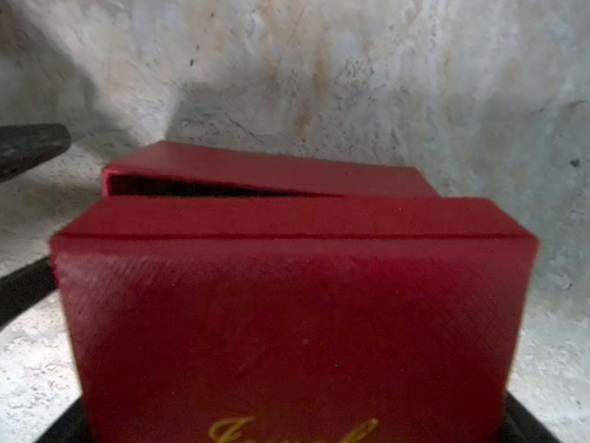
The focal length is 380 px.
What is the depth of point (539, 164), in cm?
11.1
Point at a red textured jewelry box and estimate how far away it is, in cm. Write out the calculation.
Pixel: (289, 331)
Endpoints: (75, 356), (512, 356)
Size in pixels = 512 - 75 = 437 px
Physical size ≈ 7.2 cm
Distance = focal length × physical size / size in pixels = 380 × 7.2 / 437 = 6.3 cm
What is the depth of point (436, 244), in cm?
5.8
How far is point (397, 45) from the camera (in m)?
0.105
